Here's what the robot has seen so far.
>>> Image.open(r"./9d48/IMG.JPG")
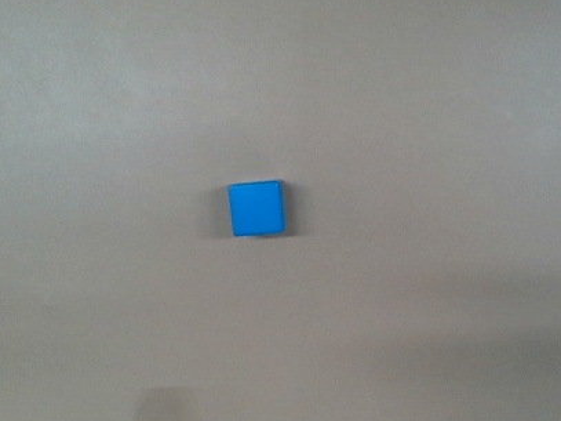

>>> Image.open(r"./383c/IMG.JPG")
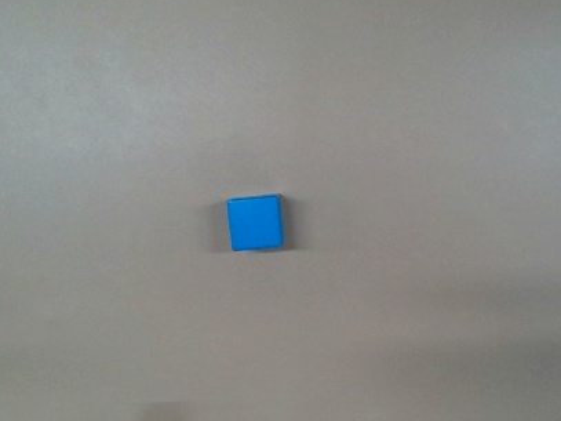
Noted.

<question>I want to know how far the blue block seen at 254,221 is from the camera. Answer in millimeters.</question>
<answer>519 mm</answer>
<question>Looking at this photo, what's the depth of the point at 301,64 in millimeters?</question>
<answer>551 mm</answer>
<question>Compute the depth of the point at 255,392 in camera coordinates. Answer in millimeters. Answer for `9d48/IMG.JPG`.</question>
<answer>590 mm</answer>
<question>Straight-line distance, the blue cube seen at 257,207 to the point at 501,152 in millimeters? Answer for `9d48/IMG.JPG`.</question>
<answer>259 mm</answer>
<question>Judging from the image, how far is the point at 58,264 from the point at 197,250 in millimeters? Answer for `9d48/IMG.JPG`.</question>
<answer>153 mm</answer>
